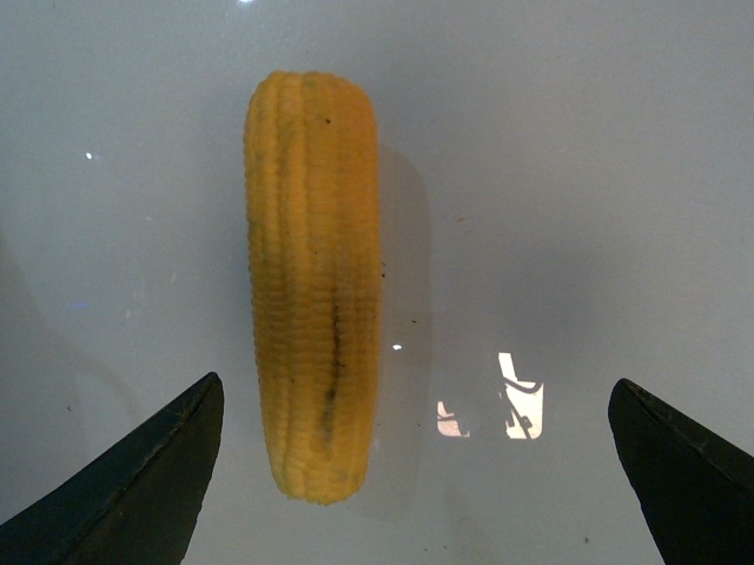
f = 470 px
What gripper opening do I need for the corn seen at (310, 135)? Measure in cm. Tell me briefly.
4.5 cm
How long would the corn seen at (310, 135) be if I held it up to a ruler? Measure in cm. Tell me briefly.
15.0 cm, roughly.
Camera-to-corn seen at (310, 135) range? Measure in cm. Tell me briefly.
Roughly 15.4 cm from the viewpoint.
